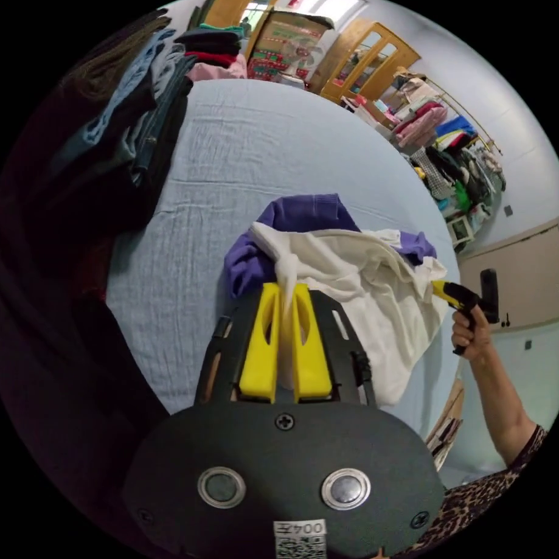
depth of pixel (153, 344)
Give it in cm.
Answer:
14.2 centimetres
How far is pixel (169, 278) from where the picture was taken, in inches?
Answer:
6.4 inches
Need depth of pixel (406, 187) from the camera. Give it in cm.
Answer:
40.2 centimetres
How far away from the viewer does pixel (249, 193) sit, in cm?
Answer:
21.4 centimetres
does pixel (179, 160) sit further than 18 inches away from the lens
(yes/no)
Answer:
no
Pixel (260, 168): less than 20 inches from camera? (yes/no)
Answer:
yes
